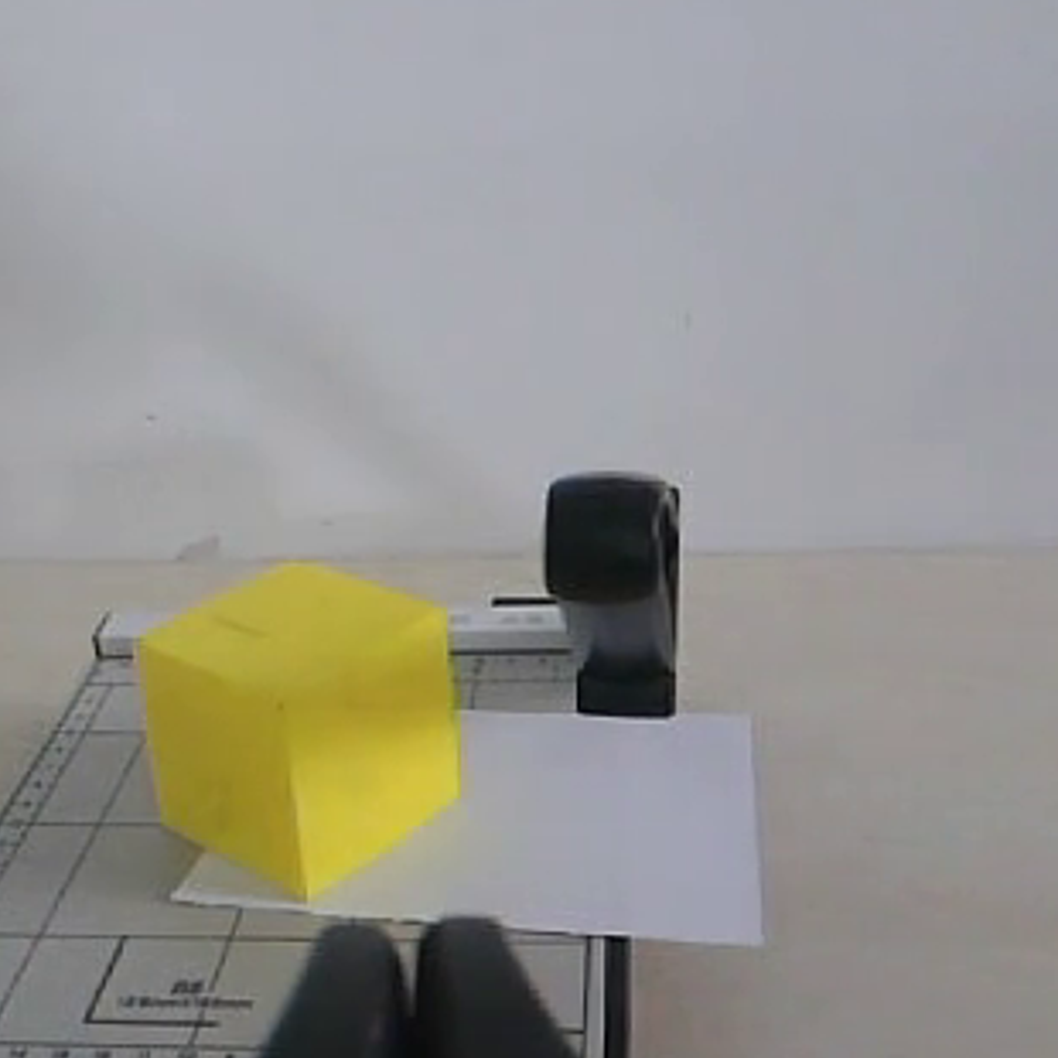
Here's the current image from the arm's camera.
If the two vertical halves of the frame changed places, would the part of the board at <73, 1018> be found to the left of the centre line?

No.

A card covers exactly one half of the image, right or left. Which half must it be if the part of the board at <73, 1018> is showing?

Right.

